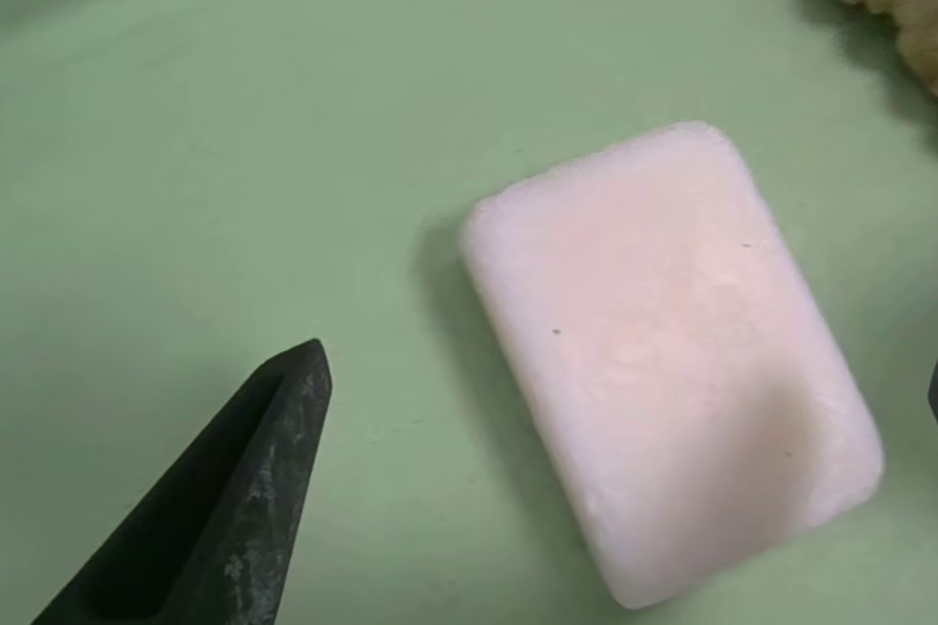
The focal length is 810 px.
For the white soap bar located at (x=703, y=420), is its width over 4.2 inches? No
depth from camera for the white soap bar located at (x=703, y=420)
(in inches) Roughly 6.0 inches
